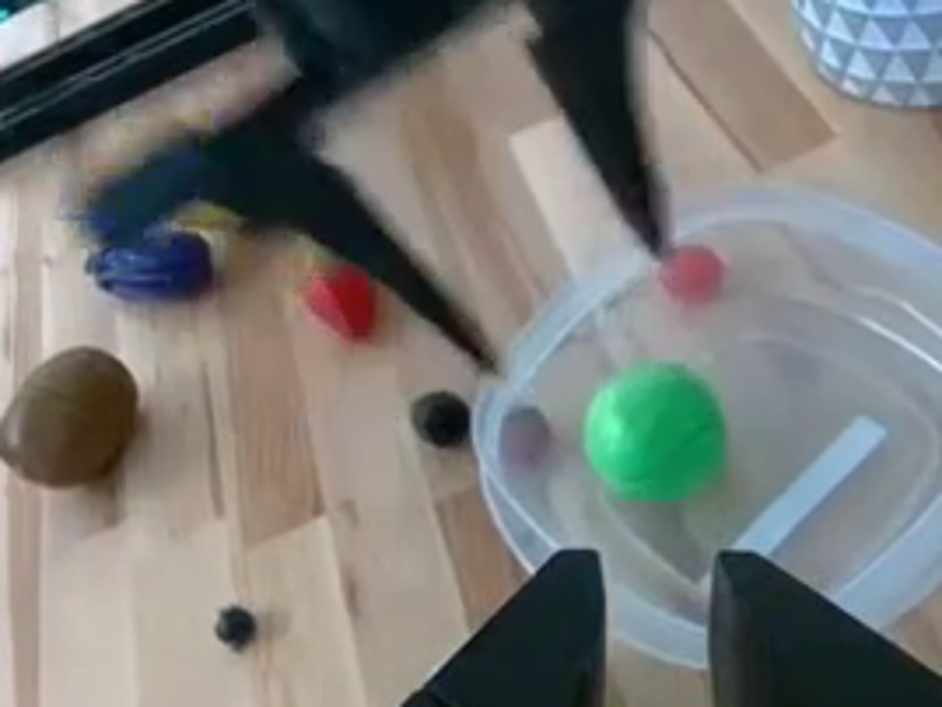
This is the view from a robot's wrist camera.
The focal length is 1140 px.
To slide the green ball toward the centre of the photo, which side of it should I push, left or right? right
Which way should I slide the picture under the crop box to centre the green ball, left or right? left
